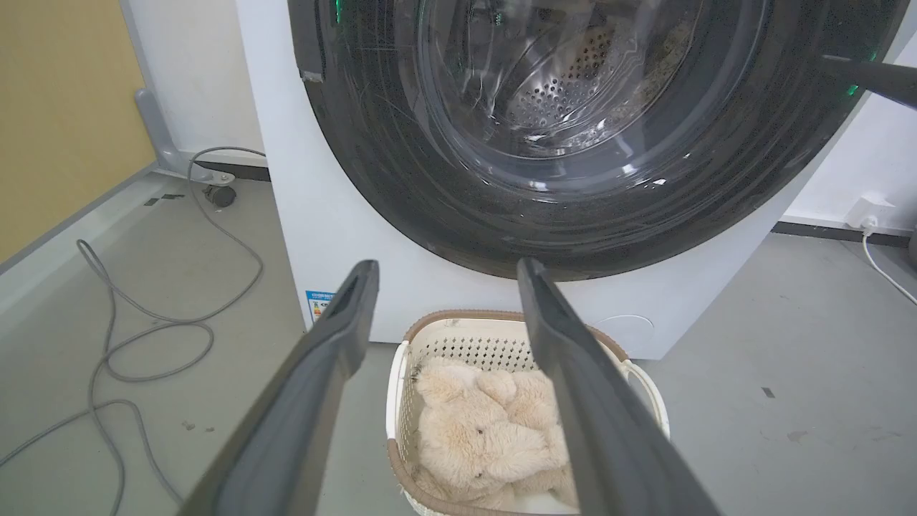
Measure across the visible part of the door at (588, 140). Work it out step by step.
Physical size ≈ 47.4 cm
Edges: (326, 140), (829, 140)
Apparent size = 829 - 326 = 503 px
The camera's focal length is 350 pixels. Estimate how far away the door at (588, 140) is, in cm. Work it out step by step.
Depth = focal length × physical size / apparent size = 350 × 47.4 / 503 = 33.0 cm
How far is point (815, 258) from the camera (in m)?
0.979
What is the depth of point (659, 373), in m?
0.630
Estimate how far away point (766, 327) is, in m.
0.744
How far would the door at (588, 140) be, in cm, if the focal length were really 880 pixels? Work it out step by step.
Depth = focal length × physical size / apparent size = 880 × 47.4 / 503 = 82.9 cm
